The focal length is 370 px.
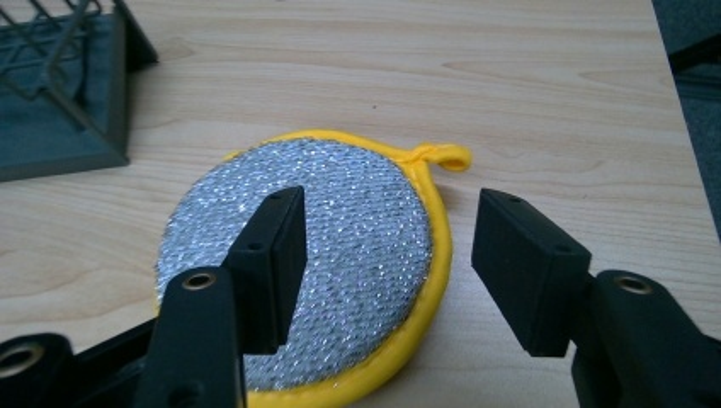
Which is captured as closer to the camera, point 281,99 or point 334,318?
point 334,318

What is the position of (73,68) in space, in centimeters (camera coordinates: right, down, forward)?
(-16.0, -7.6, 20.5)

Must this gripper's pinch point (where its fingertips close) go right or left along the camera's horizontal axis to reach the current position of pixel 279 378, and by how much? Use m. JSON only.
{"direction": "left", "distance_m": 0.035}

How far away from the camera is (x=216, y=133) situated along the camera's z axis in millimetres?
215

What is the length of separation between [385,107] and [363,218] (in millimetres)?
95

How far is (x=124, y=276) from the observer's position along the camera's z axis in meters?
0.174

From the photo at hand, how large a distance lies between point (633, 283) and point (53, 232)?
0.245 m

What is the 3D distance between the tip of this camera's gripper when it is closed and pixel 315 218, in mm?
38

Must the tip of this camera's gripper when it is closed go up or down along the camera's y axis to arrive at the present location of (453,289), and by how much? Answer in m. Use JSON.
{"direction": "down", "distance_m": 0.030}

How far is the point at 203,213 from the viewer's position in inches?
5.77

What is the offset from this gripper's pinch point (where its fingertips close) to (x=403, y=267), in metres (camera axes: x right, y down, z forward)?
(0.007, 0.016, 0.018)

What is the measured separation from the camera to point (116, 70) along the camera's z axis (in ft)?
0.704

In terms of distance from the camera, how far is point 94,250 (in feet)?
0.602

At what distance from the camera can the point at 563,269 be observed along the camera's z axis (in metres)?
0.070

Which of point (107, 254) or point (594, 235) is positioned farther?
point (107, 254)

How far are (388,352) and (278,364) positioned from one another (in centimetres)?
3.7

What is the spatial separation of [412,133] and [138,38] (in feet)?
0.624

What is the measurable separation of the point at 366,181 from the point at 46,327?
15.9cm

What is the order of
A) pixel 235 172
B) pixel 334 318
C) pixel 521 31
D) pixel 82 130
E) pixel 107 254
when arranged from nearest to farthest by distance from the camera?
pixel 334 318
pixel 235 172
pixel 107 254
pixel 82 130
pixel 521 31

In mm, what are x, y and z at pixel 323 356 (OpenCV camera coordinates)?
(-12, 50, 120)

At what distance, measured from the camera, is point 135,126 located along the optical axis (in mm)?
226

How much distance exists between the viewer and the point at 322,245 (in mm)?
135

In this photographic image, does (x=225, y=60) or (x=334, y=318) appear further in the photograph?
(x=225, y=60)

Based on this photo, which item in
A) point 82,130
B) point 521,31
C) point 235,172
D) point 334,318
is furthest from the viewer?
point 521,31

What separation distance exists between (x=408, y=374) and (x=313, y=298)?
0.162 ft

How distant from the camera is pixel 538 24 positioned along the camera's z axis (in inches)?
9.19

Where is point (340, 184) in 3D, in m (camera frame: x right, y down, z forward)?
(-0.007, -0.008, 0.145)
